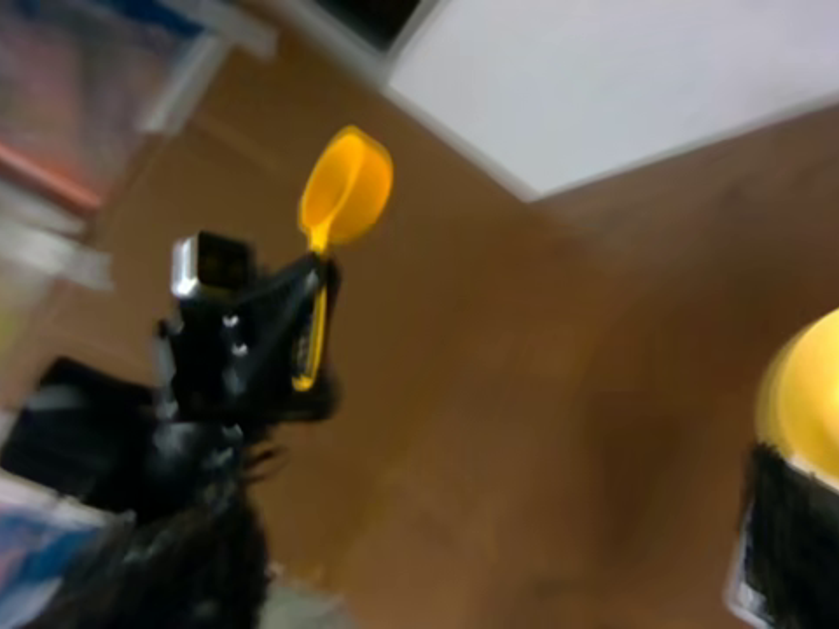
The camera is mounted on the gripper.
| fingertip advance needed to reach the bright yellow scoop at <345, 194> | 24.0 centimeters |
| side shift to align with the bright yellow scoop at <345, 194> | 7.8 centimeters to the left |
